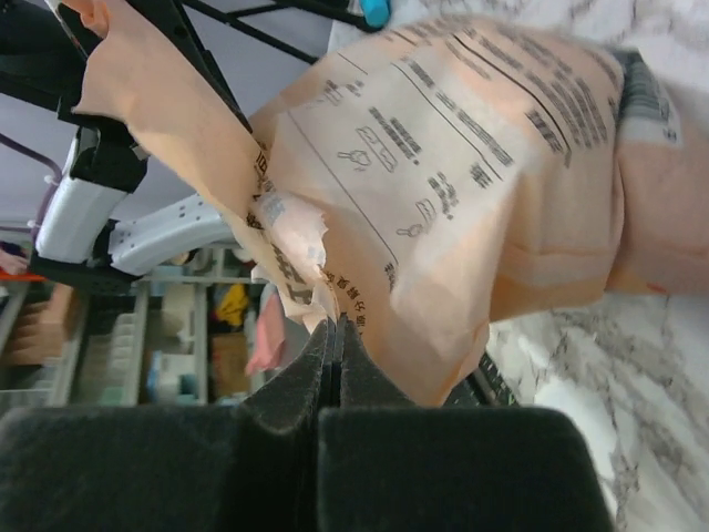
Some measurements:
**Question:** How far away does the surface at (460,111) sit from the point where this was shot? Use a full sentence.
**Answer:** The depth of the surface at (460,111) is 16.4 cm.

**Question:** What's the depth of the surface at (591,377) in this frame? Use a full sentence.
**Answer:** The range from the camera to the surface at (591,377) is 22.6 cm.

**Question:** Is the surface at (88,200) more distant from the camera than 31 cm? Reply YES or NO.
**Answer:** YES.

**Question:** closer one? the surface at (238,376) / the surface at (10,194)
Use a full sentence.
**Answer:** Looking at the surface at (238,376) and the surface at (10,194), the camera sits closer to the surface at (10,194).

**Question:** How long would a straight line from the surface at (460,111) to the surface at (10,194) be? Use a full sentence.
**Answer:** Taking depth into account, the surface at (460,111) and the surface at (10,194) are 83.7 cm apart.

